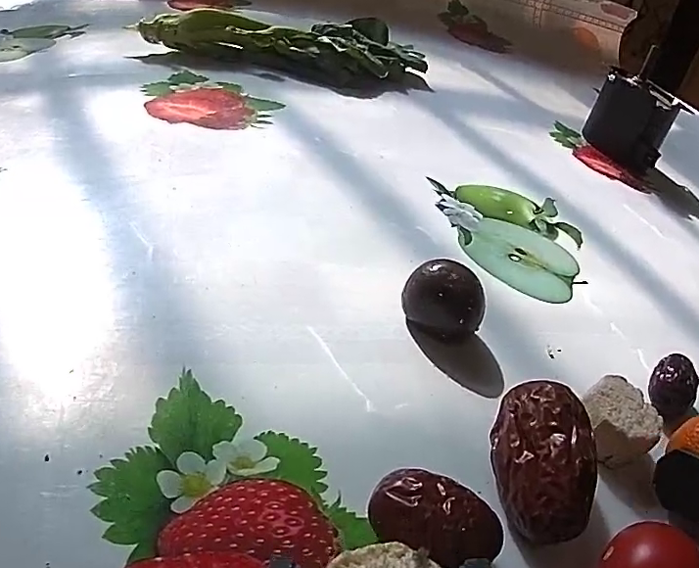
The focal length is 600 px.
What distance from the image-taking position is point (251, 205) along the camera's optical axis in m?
0.236

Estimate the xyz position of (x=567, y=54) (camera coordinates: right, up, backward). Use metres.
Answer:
(0.240, 0.275, -0.628)

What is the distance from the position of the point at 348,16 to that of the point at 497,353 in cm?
44.4

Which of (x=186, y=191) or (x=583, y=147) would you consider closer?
(x=186, y=191)

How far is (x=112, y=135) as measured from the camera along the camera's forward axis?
266mm

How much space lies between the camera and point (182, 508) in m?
0.130

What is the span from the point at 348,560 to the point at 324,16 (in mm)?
520

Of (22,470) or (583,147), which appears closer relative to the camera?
(22,470)

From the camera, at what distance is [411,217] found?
25.4 centimetres

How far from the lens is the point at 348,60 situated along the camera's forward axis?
1.203 feet

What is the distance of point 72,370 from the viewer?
0.507 ft

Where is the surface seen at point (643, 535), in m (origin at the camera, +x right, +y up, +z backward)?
(0.072, -0.058, -0.124)

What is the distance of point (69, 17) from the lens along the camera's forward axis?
0.432 meters

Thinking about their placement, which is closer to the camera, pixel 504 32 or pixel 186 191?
pixel 186 191

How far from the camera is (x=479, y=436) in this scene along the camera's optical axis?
0.549ft

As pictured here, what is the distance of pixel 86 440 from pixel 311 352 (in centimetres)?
7.1
